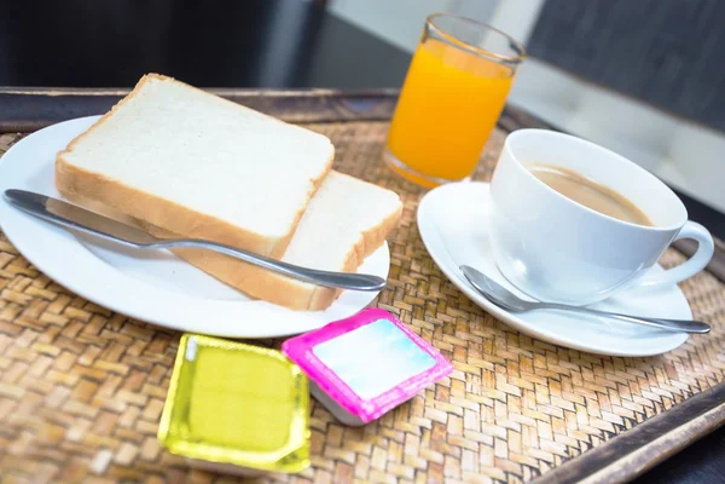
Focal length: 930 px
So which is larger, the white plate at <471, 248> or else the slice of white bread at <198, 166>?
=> white plate
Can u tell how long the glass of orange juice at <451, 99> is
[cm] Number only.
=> 9.6
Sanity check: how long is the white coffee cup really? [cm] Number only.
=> 10.3
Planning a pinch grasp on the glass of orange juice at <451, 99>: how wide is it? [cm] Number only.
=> 5.6
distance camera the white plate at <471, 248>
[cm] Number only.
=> 45.6
